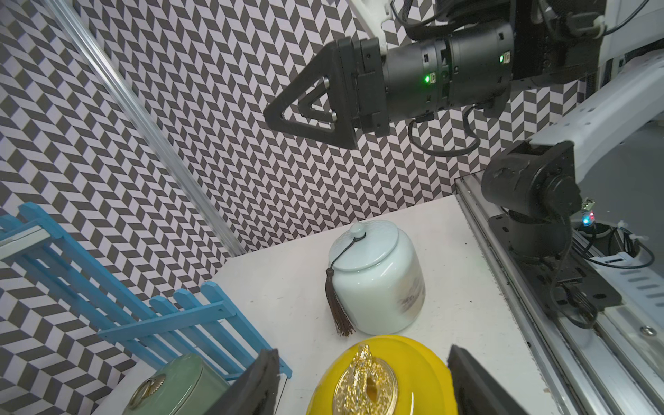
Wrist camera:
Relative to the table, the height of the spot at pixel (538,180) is 136mm.
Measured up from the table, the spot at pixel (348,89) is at 277mm.
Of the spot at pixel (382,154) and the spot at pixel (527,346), the spot at pixel (382,154) is higher.
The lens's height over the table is 278mm.
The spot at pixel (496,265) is 0mm above the table.
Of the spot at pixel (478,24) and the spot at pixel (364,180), the spot at pixel (478,24) is higher.
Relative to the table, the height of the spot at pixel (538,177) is 138mm.
